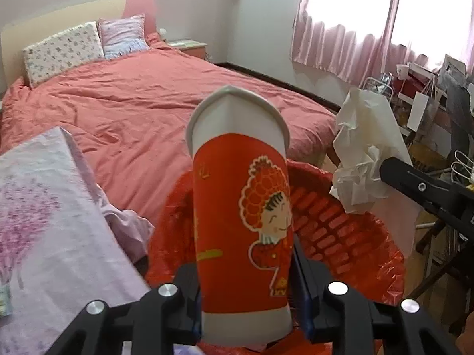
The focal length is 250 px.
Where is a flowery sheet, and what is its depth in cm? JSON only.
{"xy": [65, 256], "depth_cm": 17.7}
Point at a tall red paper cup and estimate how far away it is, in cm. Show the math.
Location: (238, 135)
Edge pixels: (194, 219), (291, 211)
Span in the image = sqrt((291 - 194)^2 + (219 - 211)^2) = 97 px
Actual span ≈ 3.1 cm
Depth = focal length * actual span / span in the image = 250 * 3.1 / 97 = 8.0 cm
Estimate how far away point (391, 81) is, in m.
1.52
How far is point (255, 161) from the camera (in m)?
0.07
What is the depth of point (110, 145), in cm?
72.1
